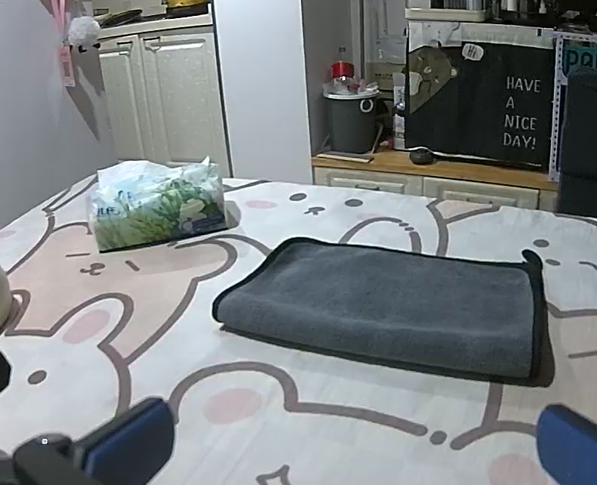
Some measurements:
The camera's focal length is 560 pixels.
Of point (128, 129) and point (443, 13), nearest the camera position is point (443, 13).
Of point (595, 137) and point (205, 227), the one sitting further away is point (595, 137).
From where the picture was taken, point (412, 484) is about 35 cm away.
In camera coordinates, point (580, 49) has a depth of 182 cm.
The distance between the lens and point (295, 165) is 255 cm.
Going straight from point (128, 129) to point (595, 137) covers 241 cm.
